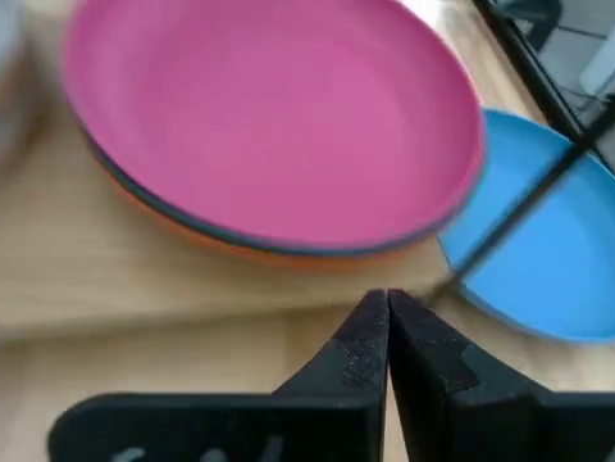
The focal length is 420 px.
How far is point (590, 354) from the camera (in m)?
0.262
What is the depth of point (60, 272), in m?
0.161
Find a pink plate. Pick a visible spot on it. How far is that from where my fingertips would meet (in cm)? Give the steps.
Where the fingertips would meet: pixel (392, 304), depth: about 10.9 cm
Pink plate: pixel (283, 113), depth: about 21.0 cm
Forward = object depth - fingertip depth = 21.0 - 10.9 = 10.1 cm
Right of the fingertips: about -4.5 cm
Down from the fingertips: about -7.9 cm
Total distance = sqrt(forward^2 + right^2 + down^2) = sqrt(10.1^2 + (-4.5)^2 + (-7.9)^2) = 13.6 cm
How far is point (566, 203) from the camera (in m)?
0.321
